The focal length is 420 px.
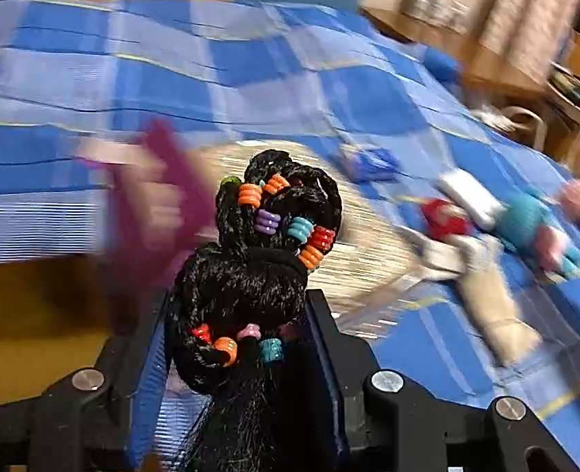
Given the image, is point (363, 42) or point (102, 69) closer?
point (102, 69)

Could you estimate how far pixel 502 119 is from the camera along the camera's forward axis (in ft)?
3.990

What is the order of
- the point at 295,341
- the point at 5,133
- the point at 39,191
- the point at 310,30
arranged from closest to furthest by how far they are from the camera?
the point at 295,341 < the point at 39,191 < the point at 5,133 < the point at 310,30

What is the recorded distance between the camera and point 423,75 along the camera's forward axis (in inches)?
35.28

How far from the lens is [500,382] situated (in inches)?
13.95

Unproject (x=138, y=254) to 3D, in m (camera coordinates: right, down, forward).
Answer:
(-0.076, 0.010, 0.204)

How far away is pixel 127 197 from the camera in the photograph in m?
0.217

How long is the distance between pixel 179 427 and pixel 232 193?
196 millimetres

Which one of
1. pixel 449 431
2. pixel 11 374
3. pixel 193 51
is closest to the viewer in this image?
pixel 449 431

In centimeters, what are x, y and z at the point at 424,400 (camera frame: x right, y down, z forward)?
(2.7, 3.3, 7.6)

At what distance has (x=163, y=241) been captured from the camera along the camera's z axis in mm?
191

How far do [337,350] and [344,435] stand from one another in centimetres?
2.4

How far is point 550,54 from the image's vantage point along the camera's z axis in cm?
147.4

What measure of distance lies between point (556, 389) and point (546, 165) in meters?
0.584

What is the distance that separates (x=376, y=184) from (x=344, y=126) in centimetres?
14.5

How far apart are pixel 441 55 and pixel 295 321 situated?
113.5 centimetres

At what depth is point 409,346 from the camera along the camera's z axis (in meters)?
0.365

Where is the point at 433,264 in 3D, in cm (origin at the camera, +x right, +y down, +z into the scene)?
(14.9, 3.2, 42.1)

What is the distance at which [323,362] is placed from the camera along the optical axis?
90mm

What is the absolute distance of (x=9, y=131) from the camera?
425mm

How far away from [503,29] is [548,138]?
0.772 m

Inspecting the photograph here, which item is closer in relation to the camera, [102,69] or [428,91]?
[102,69]

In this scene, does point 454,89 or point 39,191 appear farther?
point 454,89
